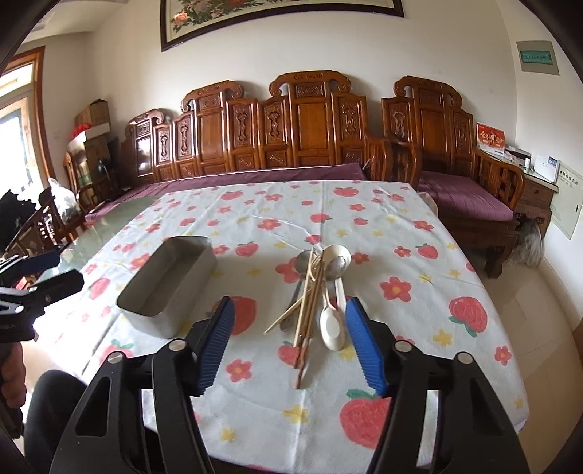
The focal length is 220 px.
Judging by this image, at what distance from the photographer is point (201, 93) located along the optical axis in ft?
4.110

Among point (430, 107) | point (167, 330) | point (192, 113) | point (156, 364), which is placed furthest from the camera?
point (192, 113)

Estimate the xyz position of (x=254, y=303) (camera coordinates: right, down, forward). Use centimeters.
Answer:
(-5.7, 9.1, 34.6)

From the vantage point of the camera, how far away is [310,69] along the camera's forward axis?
3.673 feet

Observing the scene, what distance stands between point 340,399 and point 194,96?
71.76 inches

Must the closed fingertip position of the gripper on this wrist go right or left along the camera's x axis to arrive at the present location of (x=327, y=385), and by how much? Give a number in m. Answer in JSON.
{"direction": "right", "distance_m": 0.042}

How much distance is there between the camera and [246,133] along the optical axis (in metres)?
1.348

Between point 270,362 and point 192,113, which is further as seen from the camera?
point 192,113

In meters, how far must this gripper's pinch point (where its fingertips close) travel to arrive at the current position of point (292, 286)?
0.243

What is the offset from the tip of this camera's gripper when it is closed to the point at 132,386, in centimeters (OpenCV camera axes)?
(-5.8, 1.4, -7.5)

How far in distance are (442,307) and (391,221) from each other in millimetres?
274

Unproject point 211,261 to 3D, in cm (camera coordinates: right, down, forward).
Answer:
(-15.0, 3.0, 40.8)

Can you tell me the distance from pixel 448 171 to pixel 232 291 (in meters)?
1.514

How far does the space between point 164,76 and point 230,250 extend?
1.795 metres

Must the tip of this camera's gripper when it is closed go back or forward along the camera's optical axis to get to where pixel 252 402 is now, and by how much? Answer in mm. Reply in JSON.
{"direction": "forward", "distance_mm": 84}

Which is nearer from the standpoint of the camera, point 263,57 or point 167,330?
point 167,330

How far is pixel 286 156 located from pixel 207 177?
1.781 feet

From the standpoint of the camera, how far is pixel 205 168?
148.5 cm

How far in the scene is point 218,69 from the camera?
3.846 feet

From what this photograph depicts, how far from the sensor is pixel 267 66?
3.757 ft

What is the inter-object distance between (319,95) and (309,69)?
215 millimetres

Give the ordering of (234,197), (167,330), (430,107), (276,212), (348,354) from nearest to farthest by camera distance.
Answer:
1. (348,354)
2. (167,330)
3. (276,212)
4. (234,197)
5. (430,107)

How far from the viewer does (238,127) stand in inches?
52.77

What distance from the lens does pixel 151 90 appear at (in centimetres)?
127.1

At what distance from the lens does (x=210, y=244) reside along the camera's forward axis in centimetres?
40.2

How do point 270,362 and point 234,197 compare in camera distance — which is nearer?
point 270,362

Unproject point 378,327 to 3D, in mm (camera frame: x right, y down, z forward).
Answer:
(38, 35, 87)
